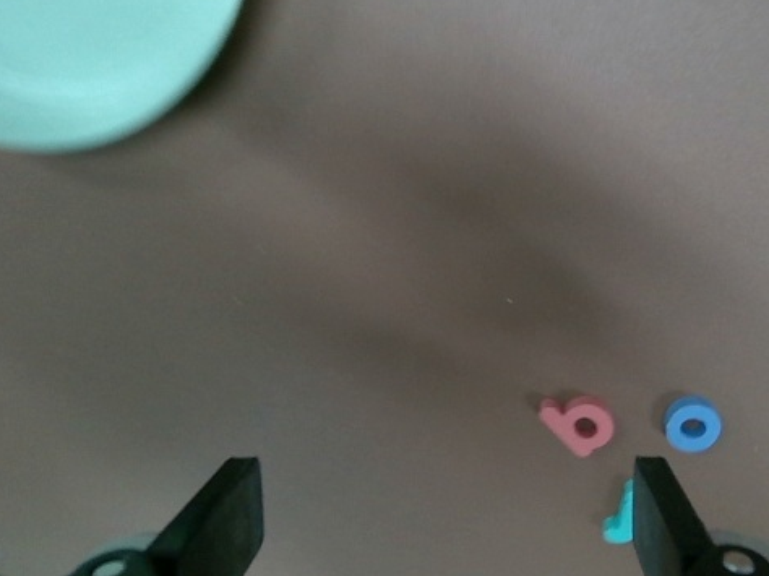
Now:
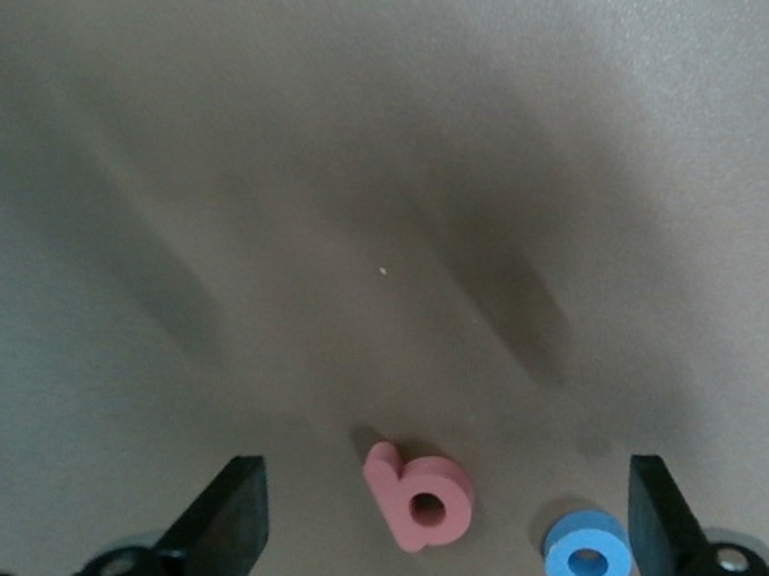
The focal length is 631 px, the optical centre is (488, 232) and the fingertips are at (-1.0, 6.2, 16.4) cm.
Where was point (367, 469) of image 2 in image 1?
[542, 415]
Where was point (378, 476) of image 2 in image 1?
[550, 417]
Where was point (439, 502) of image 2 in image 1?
[591, 421]
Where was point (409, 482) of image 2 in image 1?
[569, 415]
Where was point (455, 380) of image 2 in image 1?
[573, 347]
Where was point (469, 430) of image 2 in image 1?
[594, 374]
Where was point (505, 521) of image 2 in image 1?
[634, 419]
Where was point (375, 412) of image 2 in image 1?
[535, 382]
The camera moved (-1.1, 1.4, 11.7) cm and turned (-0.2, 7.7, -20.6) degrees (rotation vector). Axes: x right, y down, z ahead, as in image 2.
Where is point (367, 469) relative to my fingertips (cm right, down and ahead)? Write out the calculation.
Match in image 1: (542, 415)
Lens distortion: small
Without the rotation = (542, 415) rotated by (0.2, -7.7, 20.6) degrees = (391, 406)
Parallax in y = 406 - 469 = -63 px
Pixels from centre = 406 - 232 = 174 px
Depth = (focal length × move down - pixels from centre × move ahead) / parallax = (631 × 1.4 - 174 × 11.7) / (-63) = (883.4 - 2035.8) / (-63) = -1152.4 / (-63) = 18.3 cm
Right of the camera = (x - centre x) × depth / focal length = (367 - 488) × 18.3 / 631 = -3.5 cm
Down from the camera = (y - centre y) × depth / focal length = (469 - 232) × 18.3 / 631 = 6.9 cm
From the fingertips = (right, down, depth) - fingertips = (-3.5, 6.9, 18.3) - (-1.0, 6.2, 16.4) = (-2.5, 0.7, 1.9) cm
If I closed now, would that point be between the fingertips? no
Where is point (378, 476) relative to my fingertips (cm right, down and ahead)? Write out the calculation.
Match in image 1: (550, 417)
Lens distortion: small
Without the rotation = (550, 417) rotated by (0.2, -7.7, 20.6) degrees = (398, 410)
Parallax in y = 410 - 476 = -66 px
Pixels from centre = 410 - 232 = 178 px
Depth = (focal length × move down - pixels from centre × move ahead) / parallax = (631 × 1.4 - 178 × 11.7) / (-66) = (883.4 - 2082.6) / (-66) = -1199.2 / (-66) = 18.2 cm
Right of the camera = (x - centre x) × depth / focal length = (378 - 488) × 18.2 / 631 = -3.2 cm
Down from the camera = (y - centre y) × depth / focal length = (476 - 232) × 18.2 / 631 = 7.0 cm
From the fingertips = (right, down, depth) - fingertips = (-3.2, 7.0, 18.2) - (-1.0, 6.2, 16.4) = (-2.2, 0.8, 1.8) cm
If I closed now, would that point be between the fingertips? no
